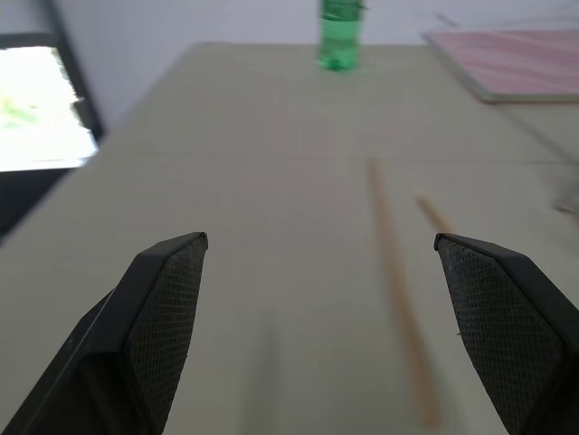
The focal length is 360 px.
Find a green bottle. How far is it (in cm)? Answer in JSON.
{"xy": [340, 14], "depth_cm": 48.8}
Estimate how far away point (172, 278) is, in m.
0.08
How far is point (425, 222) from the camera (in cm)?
25.3
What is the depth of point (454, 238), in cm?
9.3
